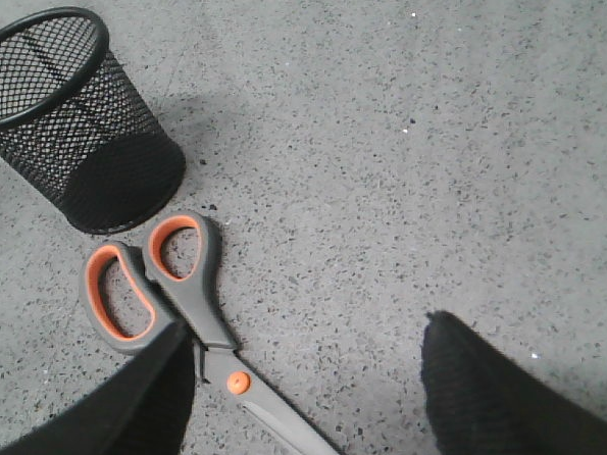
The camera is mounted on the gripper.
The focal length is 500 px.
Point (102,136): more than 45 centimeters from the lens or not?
No.
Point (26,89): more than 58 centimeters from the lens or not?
No.
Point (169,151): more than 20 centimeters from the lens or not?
Yes.
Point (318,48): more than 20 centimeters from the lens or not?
Yes.
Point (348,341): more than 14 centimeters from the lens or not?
Yes.
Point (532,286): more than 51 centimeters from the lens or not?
No.
